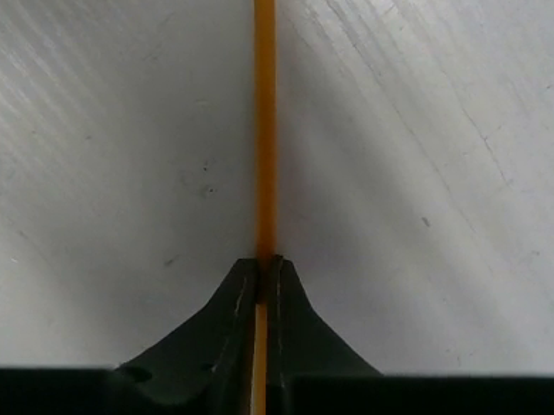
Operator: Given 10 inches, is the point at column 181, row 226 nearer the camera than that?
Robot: Yes.
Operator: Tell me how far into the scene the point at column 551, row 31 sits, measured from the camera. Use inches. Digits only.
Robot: 5.0
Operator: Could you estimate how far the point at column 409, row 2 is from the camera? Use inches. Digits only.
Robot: 4.9
